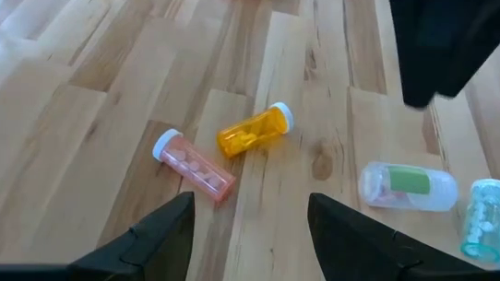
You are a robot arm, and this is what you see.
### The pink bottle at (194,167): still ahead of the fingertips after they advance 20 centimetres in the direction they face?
No

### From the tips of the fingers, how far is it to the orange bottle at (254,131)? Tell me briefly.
14.8 centimetres in a straight line.

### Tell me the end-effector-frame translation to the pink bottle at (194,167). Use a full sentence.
It's 3.8 centimetres to the left, 3.1 centimetres down and 11.5 centimetres forward.

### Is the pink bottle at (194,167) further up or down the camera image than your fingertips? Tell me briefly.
In the camera image, the pink bottle at (194,167) appears further up.

